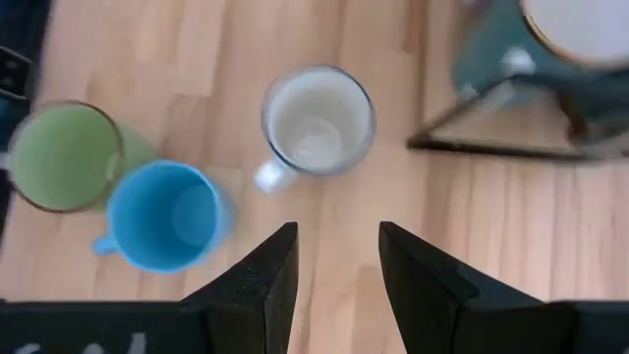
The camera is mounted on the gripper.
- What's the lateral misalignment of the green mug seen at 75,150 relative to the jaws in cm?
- 22.5 centimeters left
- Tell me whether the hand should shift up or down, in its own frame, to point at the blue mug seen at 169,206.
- down
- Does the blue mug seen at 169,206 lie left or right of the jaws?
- left
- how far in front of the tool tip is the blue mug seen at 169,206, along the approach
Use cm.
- 20.4 centimeters
